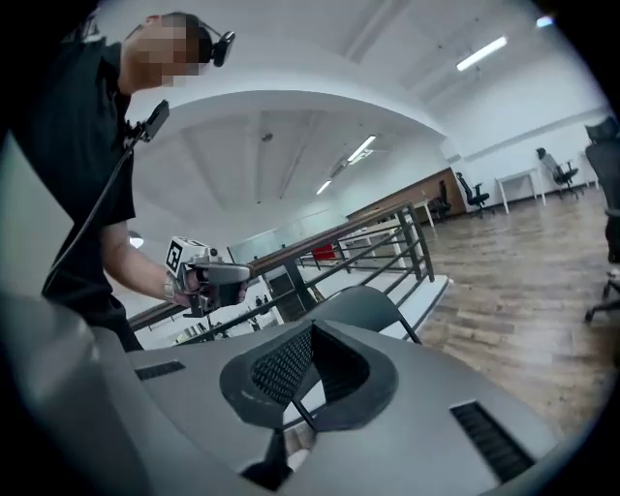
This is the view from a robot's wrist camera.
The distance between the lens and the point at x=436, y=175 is 3.29 m.
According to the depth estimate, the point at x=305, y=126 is 2.80 m from the camera.
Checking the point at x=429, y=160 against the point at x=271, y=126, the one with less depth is the point at x=271, y=126.
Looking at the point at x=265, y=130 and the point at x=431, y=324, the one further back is the point at x=265, y=130.
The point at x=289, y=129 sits 2.75 m from the camera.
